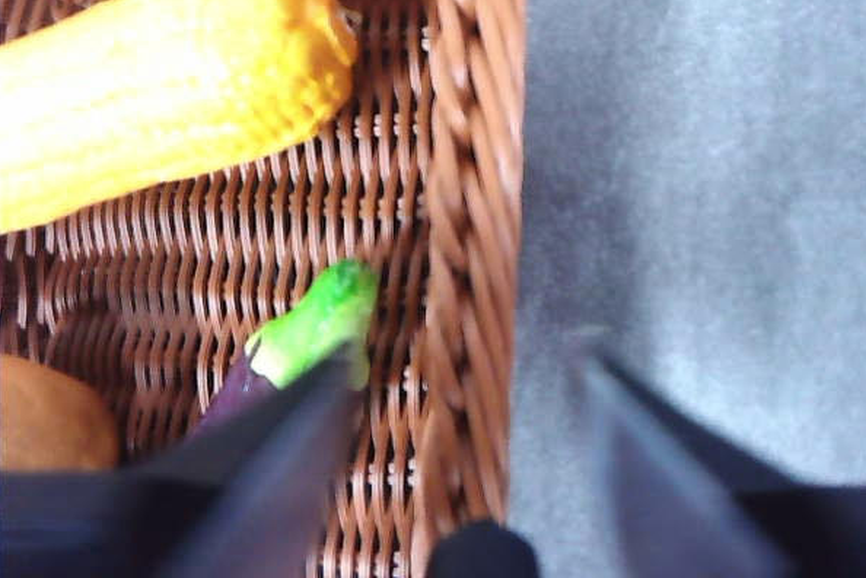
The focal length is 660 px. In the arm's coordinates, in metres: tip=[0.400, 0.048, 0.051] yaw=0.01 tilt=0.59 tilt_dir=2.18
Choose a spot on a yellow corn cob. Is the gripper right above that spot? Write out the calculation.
Yellow corn cob: at (209, 67)
Spot straight below the gripper: (474, 352)
Offset right in the image: about -0.048 m
Offset up in the image: about 0.055 m
Image right, in the arm's axes = (cos(yaw), sin(yaw)) = (cos(0.01), sin(0.01)) = (1.000, 0.010)
Image up, in the arm's axes = (-sin(yaw), cos(yaw)) = (-0.010, 1.000)
Move = offset right * image right + offset up * image up = -0.048 * (1.000, 0.010) + 0.055 * (-0.010, 1.000) = (-0.049, 0.055) m
New position = tip + move = (0.400, 0.048) + (-0.049, 0.055) = (0.351, 0.103) m
Distance to move = sqrt((-0.049)^2 + 0.055^2) = 0.074 m
Lined up (within 0.02 m)? 0.074 >= 0.02, so no
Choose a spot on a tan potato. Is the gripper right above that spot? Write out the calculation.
Tan potato: at (57, 424)
Spot straight below the gripper: (474, 352)
Offset right in the image: about -0.097 m
Offset up in the image: about -0.020 m
Image right, in the arm's axes = (cos(yaw), sin(yaw)) = (cos(0.01), sin(0.01)) = (1.000, 0.010)
Image up, in the arm's axes = (-sin(yaw), cos(yaw)) = (-0.010, 1.000)
Move = offset right * image right + offset up * image up = -0.097 * (1.000, 0.010) + (-0.020) * (-0.010, 1.000) = (-0.097, -0.021) m
New position = tip + move = (0.400, 0.048) + (-0.097, -0.021) = (0.303, 0.027) m
Distance to move = sqrt((-0.097)^2 + (-0.021)^2) = 0.099 m
Lined up (within 0.02 m)? 0.099 >= 0.02, so no
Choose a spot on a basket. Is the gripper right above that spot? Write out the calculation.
Basket: at (137, 294)
Spot straight below the gripper: (474, 352)
Offset right in the image: about -0.108 m
Offset up in the image: about 0.010 m
Image right, in the arm's axes = (cos(yaw), sin(yaw)) = (cos(0.01), sin(0.01)) = (1.000, 0.010)
Image up, in the arm's axes = (-sin(yaw), cos(yaw)) = (-0.010, 1.000)
Move = offset right * image right + offset up * image up = -0.108 * (1.000, 0.010) + 0.010 * (-0.010, 1.000) = (-0.108, 0.009) m
New position = tip + move = (0.400, 0.048) + (-0.108, 0.009) = (0.292, 0.057) m
Distance to move = sqrt((-0.108)^2 + 0.009^2) = 0.108 m
Lined up (within 0.02 m)? 0.108 >= 0.02, so no
